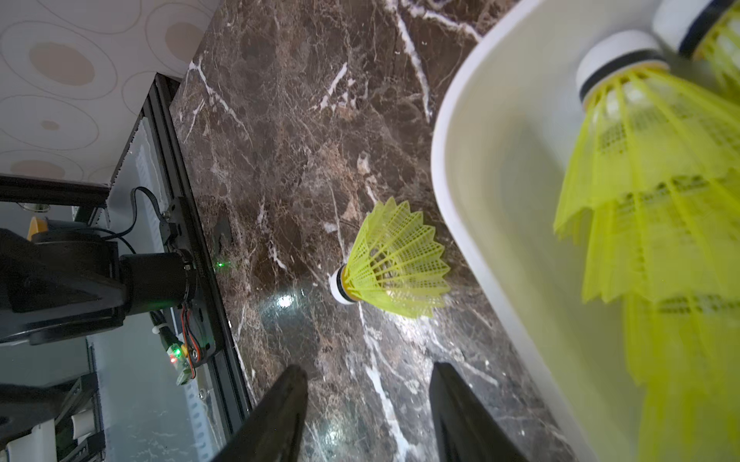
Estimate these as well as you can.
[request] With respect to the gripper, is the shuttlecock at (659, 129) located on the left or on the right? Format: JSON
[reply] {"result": "right"}
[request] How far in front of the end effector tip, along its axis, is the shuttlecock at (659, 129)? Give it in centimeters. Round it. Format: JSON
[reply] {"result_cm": 3}
